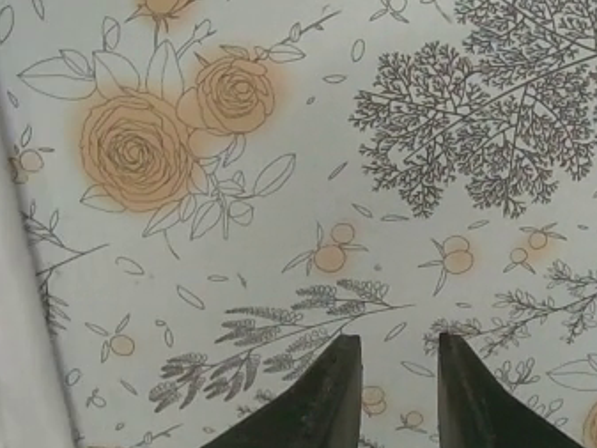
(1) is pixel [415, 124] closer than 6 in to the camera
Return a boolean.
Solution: false
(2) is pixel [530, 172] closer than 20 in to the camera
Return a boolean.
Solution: true
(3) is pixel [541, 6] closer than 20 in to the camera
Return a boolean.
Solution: true
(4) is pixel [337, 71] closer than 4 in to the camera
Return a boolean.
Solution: false
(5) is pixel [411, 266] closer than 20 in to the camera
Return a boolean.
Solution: true
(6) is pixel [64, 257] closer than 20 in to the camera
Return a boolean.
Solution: true
